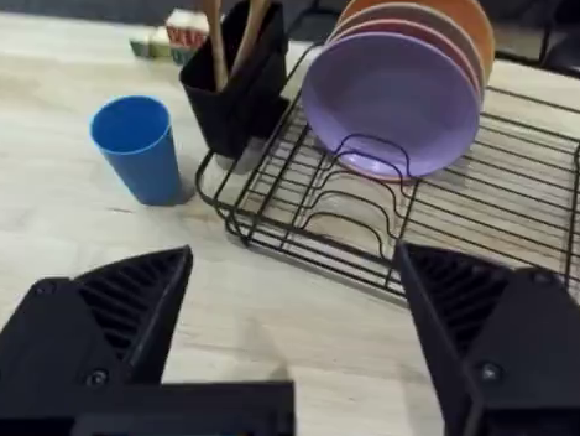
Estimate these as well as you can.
The actual distance between the point at 19,164 and the point at 114,30 is close to twenty-six centimetres.
The point at 114,30 appears at a camera distance of sixty-seven centimetres.
From where the picture was taken, the point at 515,143 is about fifty-five centimetres away.
Taking depth into account, the point at 157,97 and the point at 429,82 are thirty-five centimetres apart.
The scene depth at the point at 57,374 is twelve centimetres.
The point at 429,82 has a depth from the camera of forty-two centimetres.
